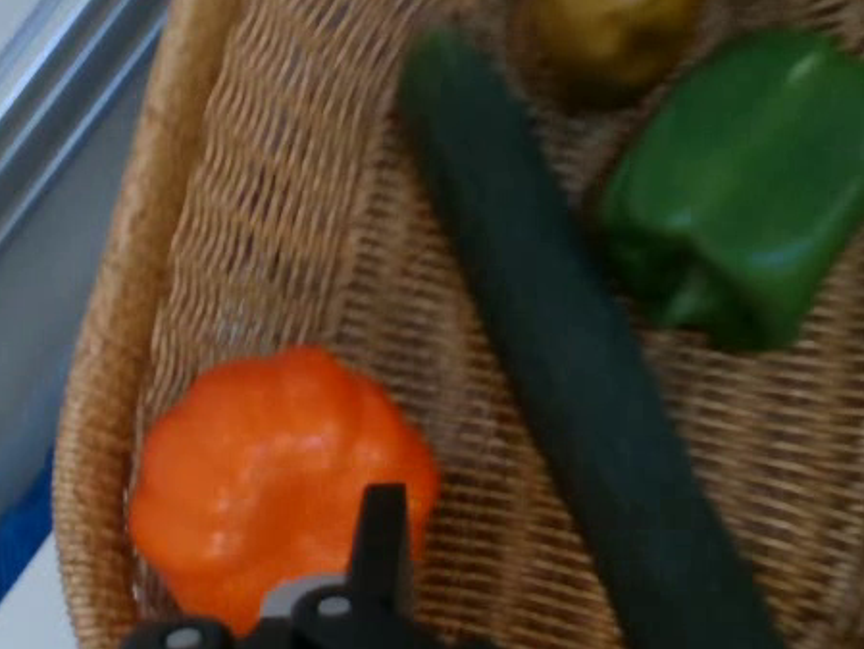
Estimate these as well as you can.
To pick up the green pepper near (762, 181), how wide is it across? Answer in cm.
Looks like 6.0 centimetres.

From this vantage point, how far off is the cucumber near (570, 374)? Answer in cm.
It's 30.4 centimetres away.

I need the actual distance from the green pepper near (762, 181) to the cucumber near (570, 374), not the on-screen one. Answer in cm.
approx 7.0 centimetres

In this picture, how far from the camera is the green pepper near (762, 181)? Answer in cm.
Its depth is about 29.8 centimetres.

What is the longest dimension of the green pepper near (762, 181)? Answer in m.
Somewhere around 0.089 metres.

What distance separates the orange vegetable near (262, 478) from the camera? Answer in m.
Estimated at 0.294 metres.

